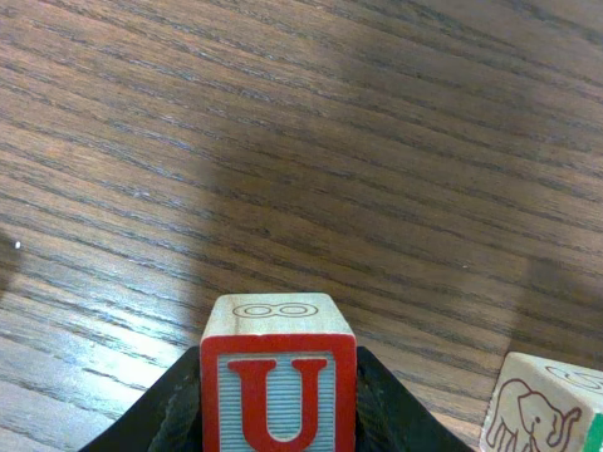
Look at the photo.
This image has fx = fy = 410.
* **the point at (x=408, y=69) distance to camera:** 105 mm
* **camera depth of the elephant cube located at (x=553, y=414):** 95 mm
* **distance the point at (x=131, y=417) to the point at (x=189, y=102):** 72 mm
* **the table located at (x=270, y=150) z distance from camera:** 103 mm
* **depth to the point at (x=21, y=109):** 95 mm
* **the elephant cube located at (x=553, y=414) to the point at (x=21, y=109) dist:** 144 mm
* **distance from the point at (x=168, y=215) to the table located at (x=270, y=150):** 31 mm
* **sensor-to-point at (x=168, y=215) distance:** 102 mm
